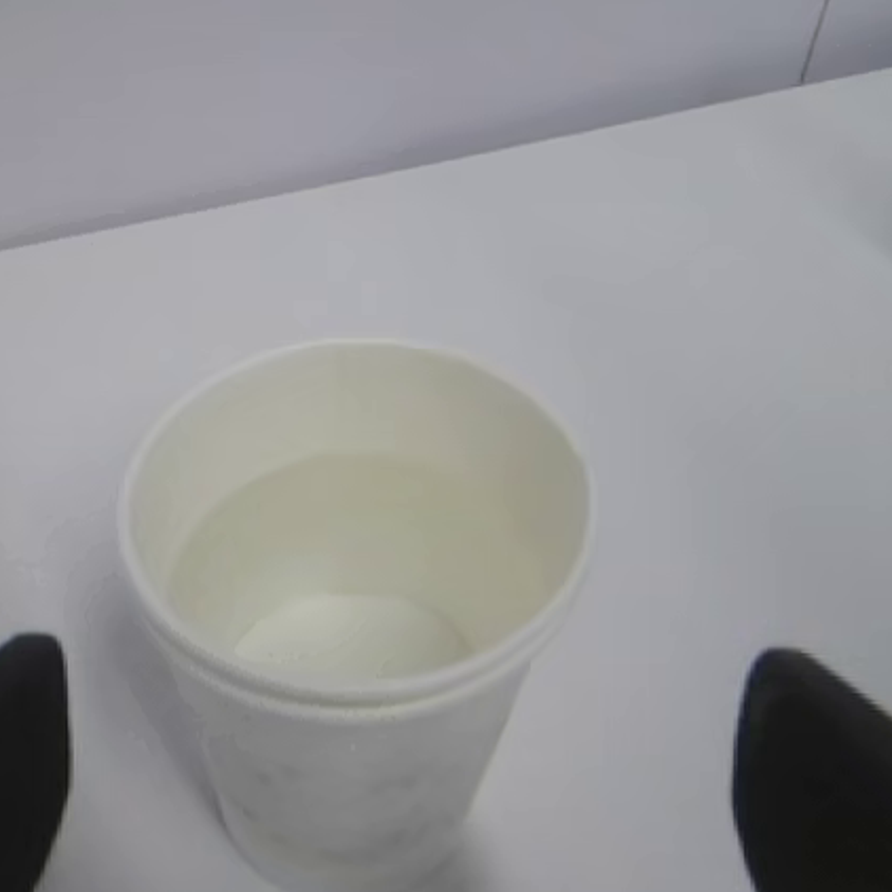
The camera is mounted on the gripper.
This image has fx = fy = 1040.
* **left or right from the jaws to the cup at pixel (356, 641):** left
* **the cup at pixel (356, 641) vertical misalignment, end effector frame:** down: 6 cm
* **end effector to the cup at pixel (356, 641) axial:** 10 cm
